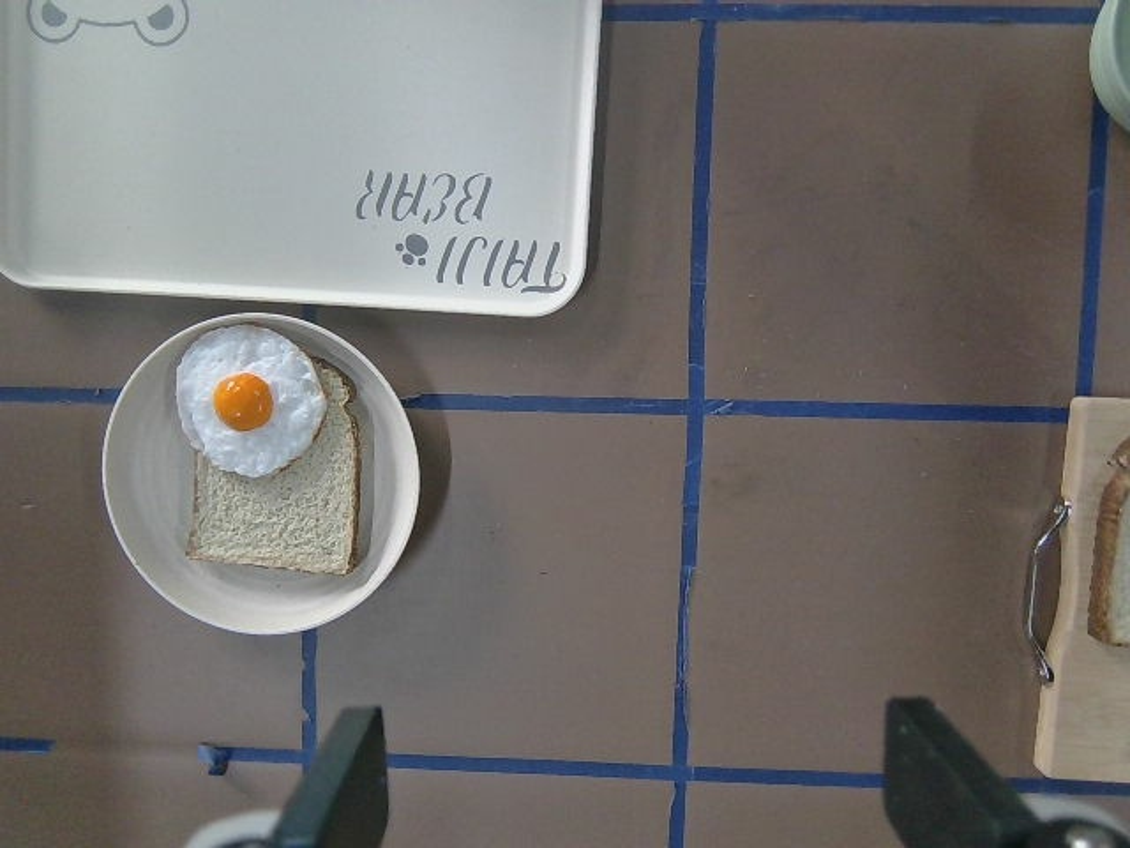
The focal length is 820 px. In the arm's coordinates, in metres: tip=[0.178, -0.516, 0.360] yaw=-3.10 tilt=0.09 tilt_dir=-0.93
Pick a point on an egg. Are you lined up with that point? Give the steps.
Egg: pixel (249, 389)
Where the gripper would land: (617, 502)
Error right in the picture ≈ -0.218 m
Error up in the picture ≈ 0.074 m
Picture right, in the arm's axes = (cos(yaw), sin(yaw)) = (cos(-3.10), sin(-3.10)) = (-0.999, -0.042)
Picture up, in the arm's axes = (-sin(yaw), cos(yaw)) = (0.042, -0.999)
Move = error right × picture right + error up × picture up = -0.218 × (-0.999, -0.042) + 0.074 × (0.042, -0.999) = (0.221, -0.065) m
Target = tip + move = (0.178, -0.516) + (0.221, -0.065) = (0.399, -0.581) m
Length of the move = √(0.221² + (-0.065)²) = 0.230 m
Lined up (within 0.02 m)? 0.230 ≥ 0.02, so no
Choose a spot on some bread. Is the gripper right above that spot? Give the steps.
Bread: pixel (288, 520)
Where the gripper would land: (617, 502)
Error right in the picture ≈ -0.205 m
Error up in the picture ≈ -0.006 m
Picture right, in the arm's axes = (cos(yaw), sin(yaw)) = (cos(-3.10), sin(-3.10)) = (-0.999, -0.042)
Picture up, in the arm's axes = (-sin(yaw), cos(yaw)) = (0.042, -0.999)
Move = error right × picture right + error up × picture up = -0.205 × (-0.999, -0.042) + (-0.006) × (0.042, -0.999) = (0.205, 0.015) m
Target = tip + move = (0.178, -0.516) + (0.205, 0.015) = (0.383, -0.501) m
Length of the move = √(0.205² + 0.015²) = 0.206 m
Lined up (within 0.02 m)? 0.206 ≥ 0.02, so no
